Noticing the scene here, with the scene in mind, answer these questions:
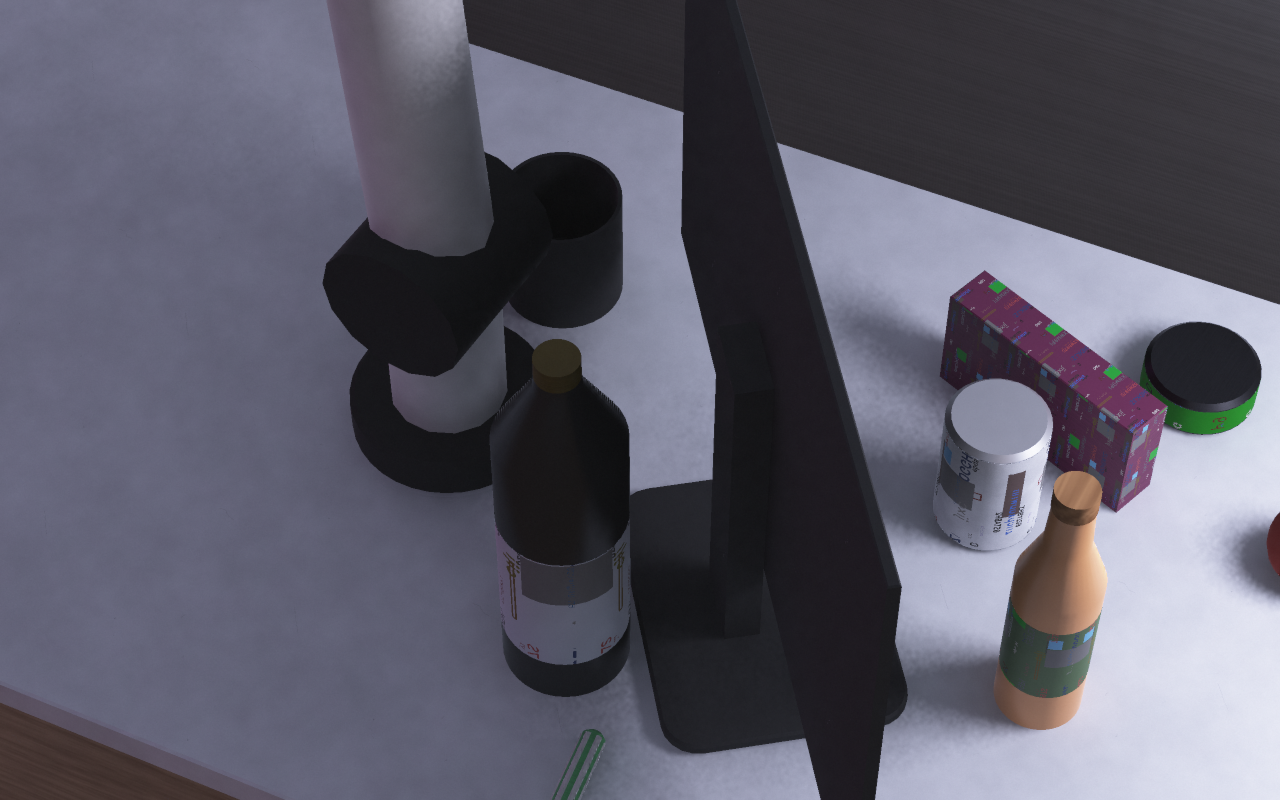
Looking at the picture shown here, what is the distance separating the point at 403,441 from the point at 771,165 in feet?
1.56

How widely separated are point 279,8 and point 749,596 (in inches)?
28.74

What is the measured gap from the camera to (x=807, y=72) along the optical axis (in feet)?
8.28

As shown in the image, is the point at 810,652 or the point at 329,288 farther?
the point at 329,288

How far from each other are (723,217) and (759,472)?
0.584ft

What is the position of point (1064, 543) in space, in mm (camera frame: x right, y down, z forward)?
(266, 90, 1809)

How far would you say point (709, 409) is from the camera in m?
2.12

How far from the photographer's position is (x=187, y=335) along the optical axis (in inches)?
85.25

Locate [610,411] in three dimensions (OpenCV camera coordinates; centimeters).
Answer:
(-1.8, 0.7, 179.7)

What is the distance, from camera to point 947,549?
2.04 m

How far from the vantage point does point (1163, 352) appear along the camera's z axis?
2.11 m

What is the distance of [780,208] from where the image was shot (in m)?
1.67

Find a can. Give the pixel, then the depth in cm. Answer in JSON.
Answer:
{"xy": [992, 464], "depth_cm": 196.0}

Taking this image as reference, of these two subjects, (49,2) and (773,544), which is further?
(49,2)

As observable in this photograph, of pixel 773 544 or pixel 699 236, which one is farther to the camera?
pixel 699 236

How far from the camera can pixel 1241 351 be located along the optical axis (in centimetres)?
211.1

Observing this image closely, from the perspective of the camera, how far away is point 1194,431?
2.10 m

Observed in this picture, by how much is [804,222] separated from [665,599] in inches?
14.81
